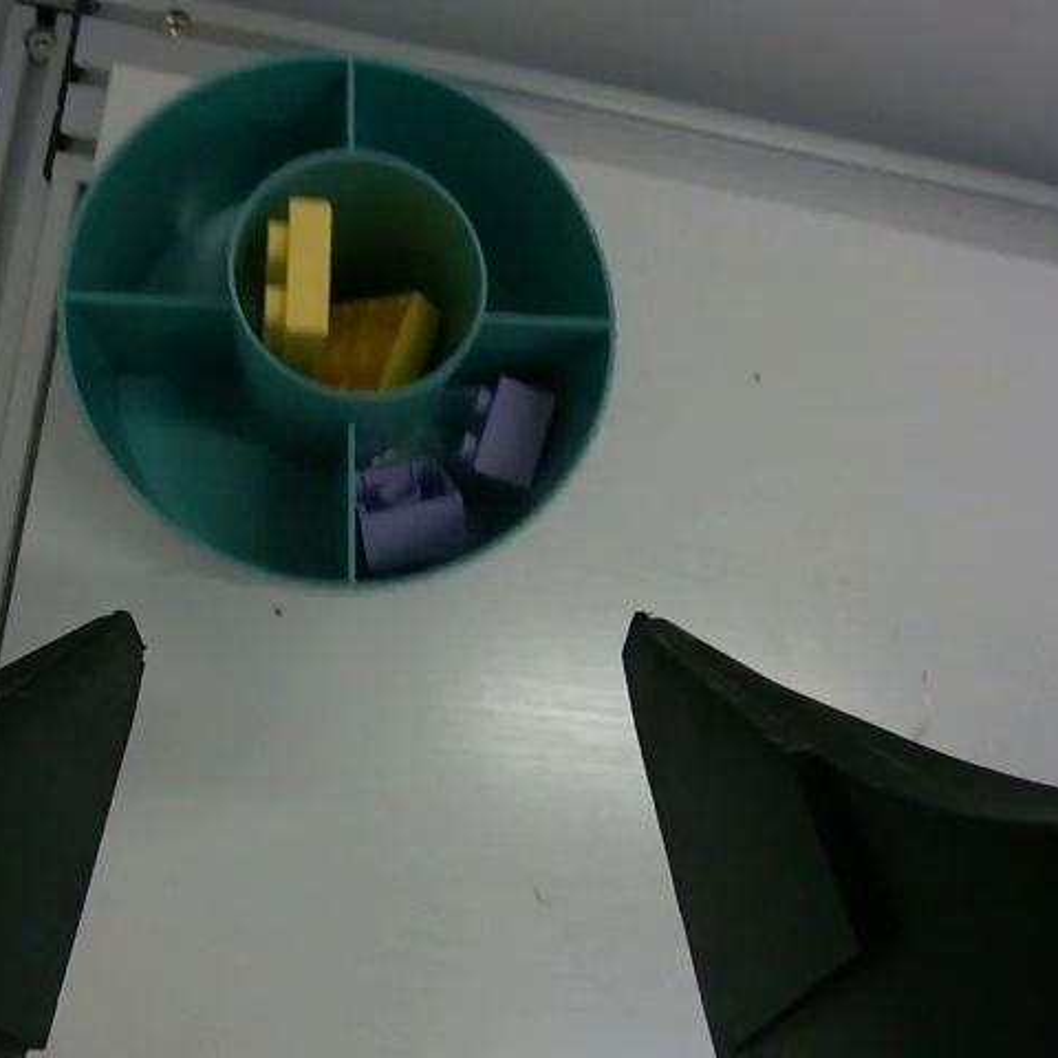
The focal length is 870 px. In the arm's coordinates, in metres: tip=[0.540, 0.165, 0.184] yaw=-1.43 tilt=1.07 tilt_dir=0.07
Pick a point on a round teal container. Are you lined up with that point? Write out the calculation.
Round teal container: pixel (245, 452)
Spot straight below the gripper: (332, 670)
Gap right in the image: about -0.030 m
Gap up in the image: about 0.070 m
Image right, in the arm's axes = (cos(yaw), sin(yaw)) = (cos(-1.43), sin(-1.43)) = (0.140, -0.990)
Image up, in the arm's axes = (-sin(yaw), cos(yaw)) = (0.990, 0.140)
Move = gap right * image right + gap up * image up = -0.030 * (0.140, -0.990) + 0.070 * (0.990, 0.140) = (0.065, 0.040) m
Goal = tip + move = (0.540, 0.165) + (0.065, 0.040) = (0.605, 0.205) m
Length of the move = sqrt(0.065^2 + 0.040^2) = 0.076 m
Lined up (within 0.02 m)? 0.076 >= 0.02, so no
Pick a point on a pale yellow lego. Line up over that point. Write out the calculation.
Pale yellow lego: pixel (309, 214)
Spot straight below the gripper: (332, 670)
Gap right in the image: about -0.013 m
Gap up in the image: about 0.100 m
Image right, in the arm's axes = (cos(yaw), sin(yaw)) = (cos(-1.43), sin(-1.43)) = (0.140, -0.990)
Image up, in the arm's axes = (-sin(yaw), cos(yaw)) = (0.990, 0.140)
Move = gap right * image right + gap up * image up = -0.013 * (0.140, -0.990) + 0.100 * (0.990, 0.140) = (0.097, 0.027) m
Goal = tip + move = (0.540, 0.165) + (0.097, 0.027) = (0.637, 0.192) m
Length of the move = sqrt(0.097^2 + 0.027^2) = 0.101 m
Already lined up (within 0.02 m)? 0.101 >= 0.02, so no
